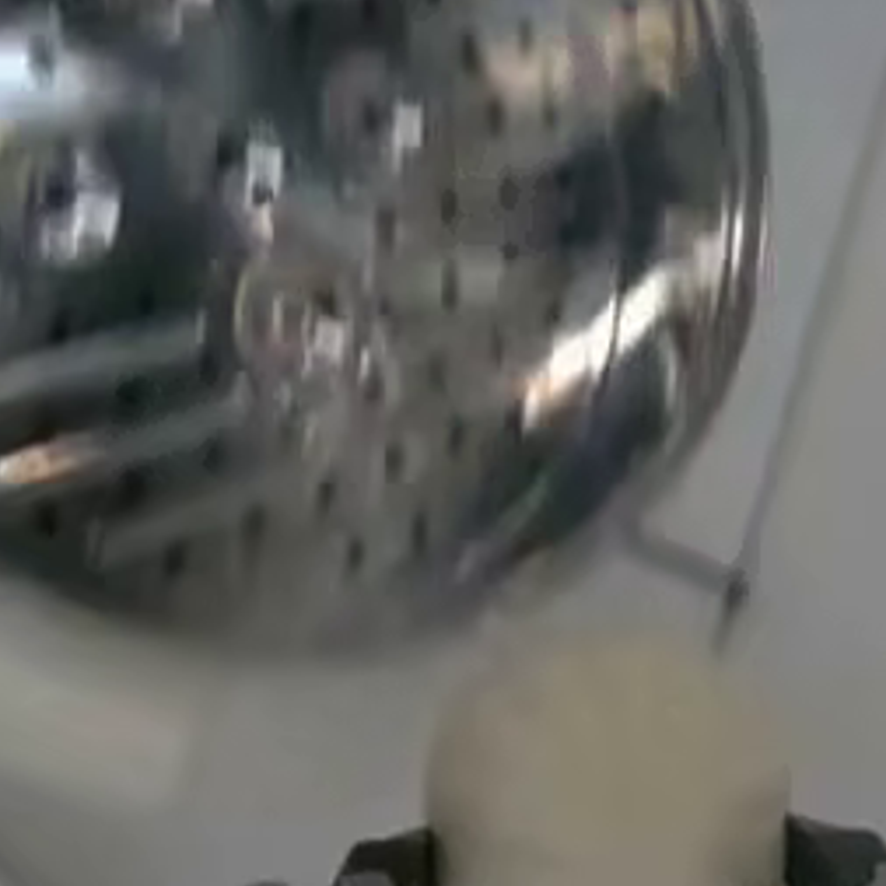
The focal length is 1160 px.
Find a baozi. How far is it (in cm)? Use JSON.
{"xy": [600, 789], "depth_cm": 23.2}
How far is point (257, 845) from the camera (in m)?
0.474
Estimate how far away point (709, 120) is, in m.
0.363
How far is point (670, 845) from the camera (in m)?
0.230
